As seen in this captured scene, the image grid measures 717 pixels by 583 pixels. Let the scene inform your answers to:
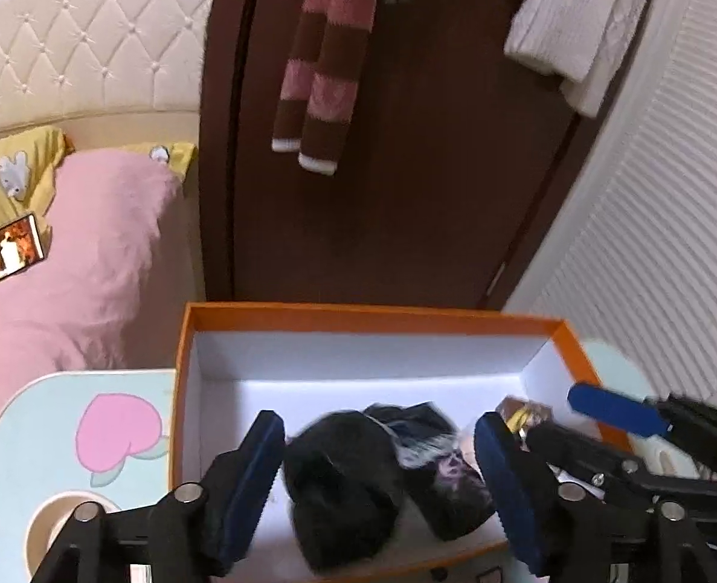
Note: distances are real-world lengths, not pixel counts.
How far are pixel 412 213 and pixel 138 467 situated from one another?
701mm

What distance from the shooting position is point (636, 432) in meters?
0.141

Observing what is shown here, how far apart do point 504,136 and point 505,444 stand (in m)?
0.713

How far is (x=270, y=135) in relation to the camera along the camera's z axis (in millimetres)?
628

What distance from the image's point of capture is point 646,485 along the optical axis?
0.086 meters

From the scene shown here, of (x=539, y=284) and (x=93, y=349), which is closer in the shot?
(x=93, y=349)

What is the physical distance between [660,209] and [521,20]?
425 millimetres

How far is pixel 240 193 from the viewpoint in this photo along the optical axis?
70.0 centimetres

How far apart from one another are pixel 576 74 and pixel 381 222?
49.4 cm

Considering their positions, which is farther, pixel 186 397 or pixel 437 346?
pixel 437 346

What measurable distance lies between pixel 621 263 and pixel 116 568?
2.696 ft

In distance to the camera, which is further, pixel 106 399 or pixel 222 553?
pixel 106 399

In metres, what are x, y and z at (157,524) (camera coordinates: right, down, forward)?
(-0.043, 0.047, 0.059)

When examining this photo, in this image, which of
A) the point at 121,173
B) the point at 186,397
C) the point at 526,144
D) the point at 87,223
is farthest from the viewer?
the point at 526,144

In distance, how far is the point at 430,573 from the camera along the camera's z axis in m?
0.152

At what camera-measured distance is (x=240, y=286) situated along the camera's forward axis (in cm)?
85.6

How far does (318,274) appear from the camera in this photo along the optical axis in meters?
0.860

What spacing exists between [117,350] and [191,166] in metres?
0.395

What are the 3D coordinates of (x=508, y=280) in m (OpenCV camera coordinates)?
(0.383, -0.033, 0.906)

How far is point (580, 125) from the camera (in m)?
0.620

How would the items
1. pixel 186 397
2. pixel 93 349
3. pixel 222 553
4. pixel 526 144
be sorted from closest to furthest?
pixel 222 553
pixel 186 397
pixel 93 349
pixel 526 144

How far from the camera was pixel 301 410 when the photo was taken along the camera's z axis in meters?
0.211

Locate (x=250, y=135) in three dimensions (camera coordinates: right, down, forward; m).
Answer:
(-0.197, -0.288, 0.624)
